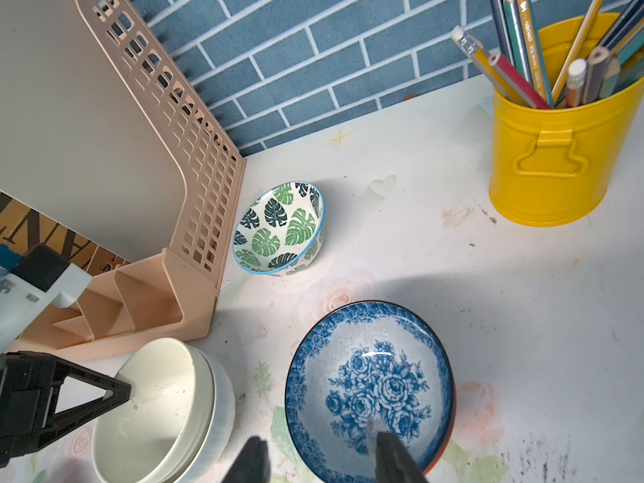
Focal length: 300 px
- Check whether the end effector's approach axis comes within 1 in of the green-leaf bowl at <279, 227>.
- No.
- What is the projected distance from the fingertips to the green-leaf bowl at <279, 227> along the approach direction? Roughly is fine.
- About 33 cm along the axis.
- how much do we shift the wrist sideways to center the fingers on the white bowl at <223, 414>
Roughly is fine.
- That's 8 cm to the left.
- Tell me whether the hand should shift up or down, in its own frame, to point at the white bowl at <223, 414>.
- In the gripper's frame, pointing straight at the white bowl at <223, 414> requires the gripper to move down.
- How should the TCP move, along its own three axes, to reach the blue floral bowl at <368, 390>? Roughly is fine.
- You'd move 4 cm to the right, 10 cm down and 12 cm forward.
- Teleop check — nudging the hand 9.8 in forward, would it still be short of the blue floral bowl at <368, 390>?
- No.
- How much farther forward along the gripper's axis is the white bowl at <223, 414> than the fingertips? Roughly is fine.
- 12 cm.
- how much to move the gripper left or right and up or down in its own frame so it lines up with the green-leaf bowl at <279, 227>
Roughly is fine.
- The alignment correction needed for the green-leaf bowl at <279, 227> in the gripper's frame is 5 cm to the left and 5 cm down.
